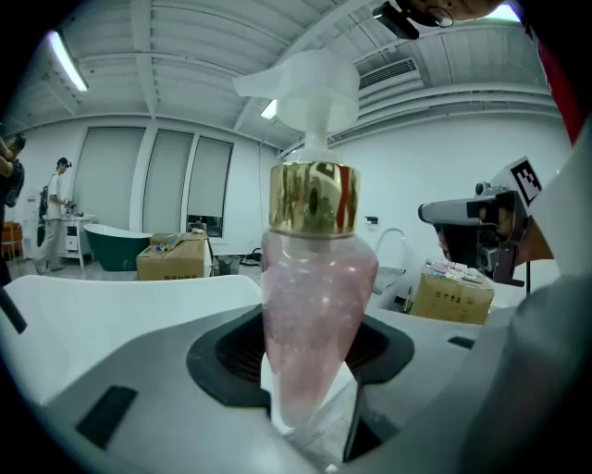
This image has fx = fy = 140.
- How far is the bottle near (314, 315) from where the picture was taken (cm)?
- approx. 9.1 cm
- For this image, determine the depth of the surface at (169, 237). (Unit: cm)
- approx. 167.7 cm
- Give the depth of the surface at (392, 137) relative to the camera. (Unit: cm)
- approx. 169.0 cm
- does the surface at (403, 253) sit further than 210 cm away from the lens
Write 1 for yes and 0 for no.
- 0
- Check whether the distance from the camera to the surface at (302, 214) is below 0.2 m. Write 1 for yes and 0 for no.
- 1
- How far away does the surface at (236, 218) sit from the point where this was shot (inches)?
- approx. 119.9 in
